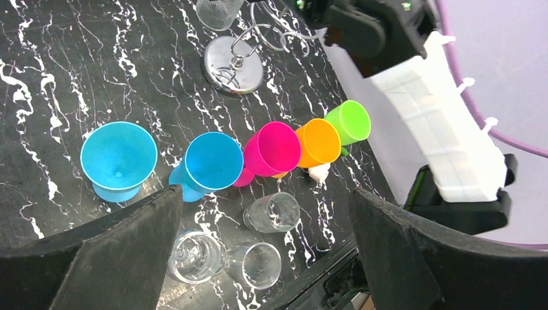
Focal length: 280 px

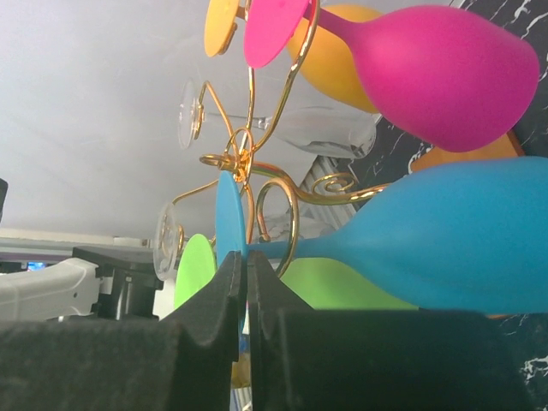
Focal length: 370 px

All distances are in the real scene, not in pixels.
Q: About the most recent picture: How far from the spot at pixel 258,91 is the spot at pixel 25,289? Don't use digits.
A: Forty-one centimetres.
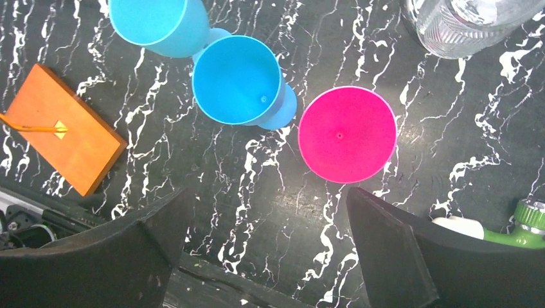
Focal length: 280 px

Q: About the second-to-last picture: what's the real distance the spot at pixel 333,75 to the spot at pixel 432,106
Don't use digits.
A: Ten centimetres.
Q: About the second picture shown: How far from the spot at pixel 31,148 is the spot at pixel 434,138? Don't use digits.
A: Fifty-five centimetres.
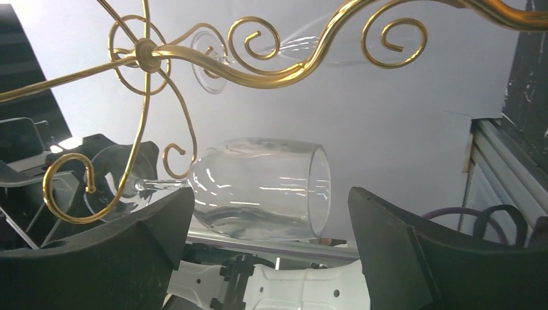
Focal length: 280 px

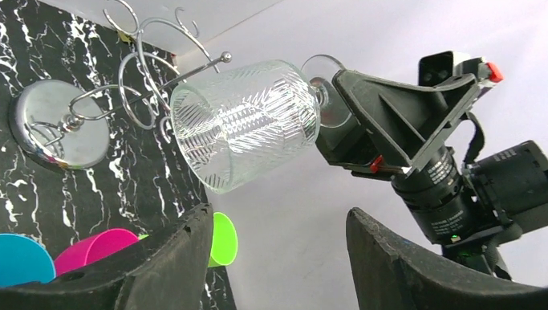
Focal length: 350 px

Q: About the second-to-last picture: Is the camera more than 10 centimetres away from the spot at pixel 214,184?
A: Yes.
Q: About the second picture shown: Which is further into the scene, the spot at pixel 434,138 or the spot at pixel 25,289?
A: The spot at pixel 25,289.
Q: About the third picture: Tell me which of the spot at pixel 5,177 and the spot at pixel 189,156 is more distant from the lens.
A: The spot at pixel 5,177.
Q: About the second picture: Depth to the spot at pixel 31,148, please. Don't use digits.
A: Fifty-four centimetres.
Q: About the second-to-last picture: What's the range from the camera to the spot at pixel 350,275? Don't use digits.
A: Twenty-six centimetres.
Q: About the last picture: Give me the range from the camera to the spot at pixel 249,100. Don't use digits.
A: Twenty centimetres.
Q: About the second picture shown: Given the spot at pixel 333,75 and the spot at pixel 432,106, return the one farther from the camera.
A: The spot at pixel 333,75.
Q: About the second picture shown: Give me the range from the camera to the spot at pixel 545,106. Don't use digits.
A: Forty centimetres.
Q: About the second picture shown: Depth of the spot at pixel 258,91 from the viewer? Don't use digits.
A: Fifty-eight centimetres.
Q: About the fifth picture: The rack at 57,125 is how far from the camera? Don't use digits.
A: Fifty-two centimetres.
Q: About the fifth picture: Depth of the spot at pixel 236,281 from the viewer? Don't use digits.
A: Eighty-one centimetres.
